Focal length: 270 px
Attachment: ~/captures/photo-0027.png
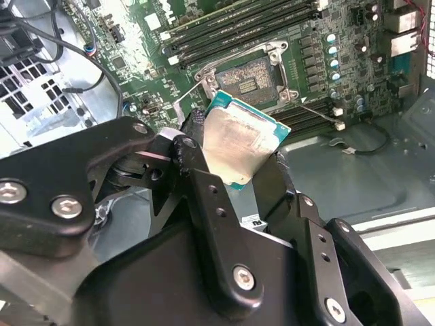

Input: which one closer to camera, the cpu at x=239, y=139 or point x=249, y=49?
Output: The cpu at x=239, y=139.
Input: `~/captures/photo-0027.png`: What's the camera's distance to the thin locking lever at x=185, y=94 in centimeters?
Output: 30.6 cm.
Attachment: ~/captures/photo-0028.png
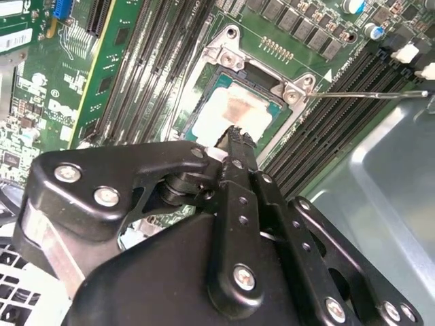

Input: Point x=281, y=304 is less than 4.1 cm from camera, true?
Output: No.
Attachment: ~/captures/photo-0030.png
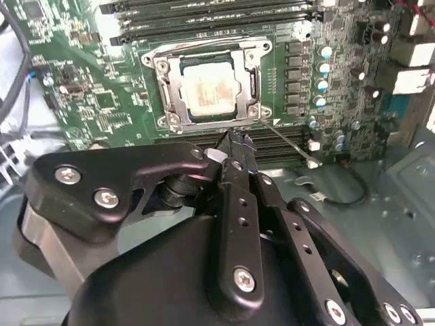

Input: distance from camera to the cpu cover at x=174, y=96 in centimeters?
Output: 22.4 cm.
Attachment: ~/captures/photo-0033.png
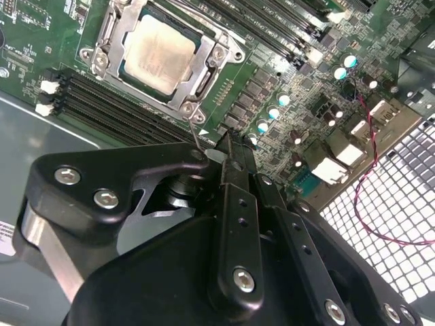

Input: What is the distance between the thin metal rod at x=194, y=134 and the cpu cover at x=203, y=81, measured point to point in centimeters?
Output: 4.5 cm.
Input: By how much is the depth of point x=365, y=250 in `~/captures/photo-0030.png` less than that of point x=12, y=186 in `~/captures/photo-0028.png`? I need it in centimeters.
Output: 3.5 cm.
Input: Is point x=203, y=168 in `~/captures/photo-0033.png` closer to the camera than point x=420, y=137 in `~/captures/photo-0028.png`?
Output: Yes.
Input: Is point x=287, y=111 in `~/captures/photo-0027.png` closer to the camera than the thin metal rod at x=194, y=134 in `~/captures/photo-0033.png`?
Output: No.
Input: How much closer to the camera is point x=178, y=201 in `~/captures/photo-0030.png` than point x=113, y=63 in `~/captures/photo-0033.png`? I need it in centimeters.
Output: 8.1 cm.
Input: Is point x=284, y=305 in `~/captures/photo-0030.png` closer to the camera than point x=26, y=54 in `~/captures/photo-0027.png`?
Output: Yes.
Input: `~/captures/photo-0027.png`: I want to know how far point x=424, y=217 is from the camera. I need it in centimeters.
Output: 20.5 cm.
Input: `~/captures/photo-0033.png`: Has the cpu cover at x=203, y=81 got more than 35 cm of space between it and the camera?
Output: No.
